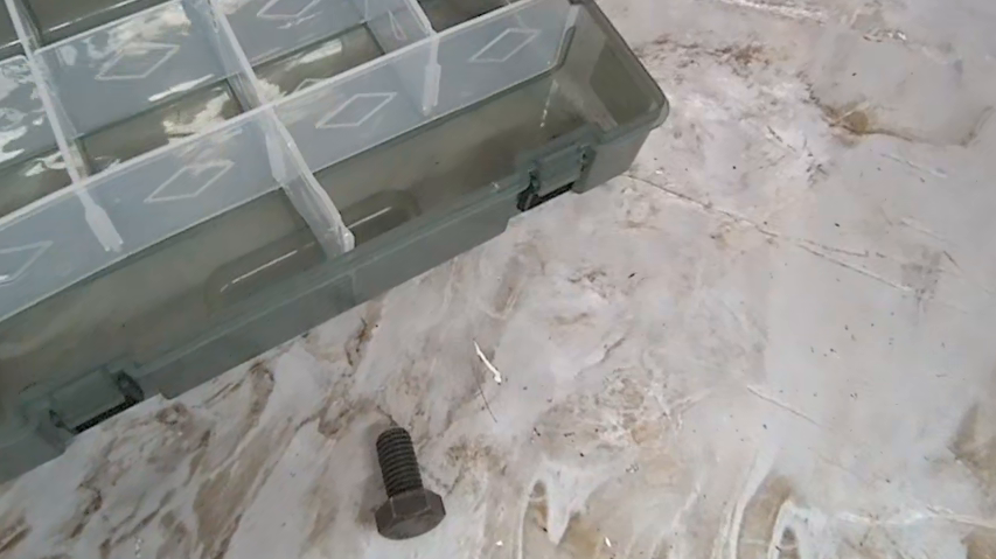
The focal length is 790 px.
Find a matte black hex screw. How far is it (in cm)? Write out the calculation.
Pixel: (398, 481)
Endpoints: (375, 444), (419, 535)
Size in pixels = sqrt((419 - 375)**2 + (535 - 444)**2) = 101 px
Real size ~ 3.4 cm
Depth = focal length * real size / size in pixels = 790 * 3.4 / 101 = 26.6 cm
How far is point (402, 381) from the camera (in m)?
0.312
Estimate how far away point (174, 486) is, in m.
0.291
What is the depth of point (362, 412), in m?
0.306
